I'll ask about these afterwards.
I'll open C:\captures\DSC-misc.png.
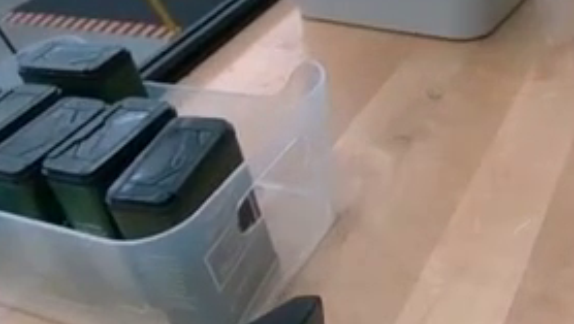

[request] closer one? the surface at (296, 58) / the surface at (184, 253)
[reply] the surface at (184, 253)
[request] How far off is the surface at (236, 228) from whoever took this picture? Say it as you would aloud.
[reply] two hundred eighty-seven millimetres
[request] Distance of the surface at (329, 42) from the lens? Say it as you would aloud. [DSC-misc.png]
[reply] five hundred thirty-eight millimetres
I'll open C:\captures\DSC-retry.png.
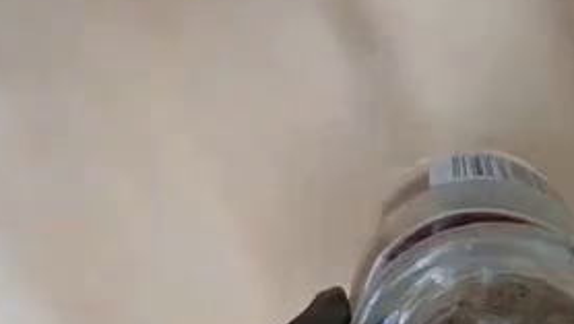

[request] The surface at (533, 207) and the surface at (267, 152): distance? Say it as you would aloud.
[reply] ninety-three millimetres
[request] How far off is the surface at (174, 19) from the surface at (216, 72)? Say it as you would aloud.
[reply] seventeen millimetres
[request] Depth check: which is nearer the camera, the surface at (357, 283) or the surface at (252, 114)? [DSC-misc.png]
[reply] the surface at (357, 283)
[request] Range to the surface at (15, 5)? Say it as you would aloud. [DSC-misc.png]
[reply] three thousand five hundred seven millimetres
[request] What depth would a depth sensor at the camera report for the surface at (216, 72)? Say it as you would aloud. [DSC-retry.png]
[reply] one hundred eighty-one millimetres
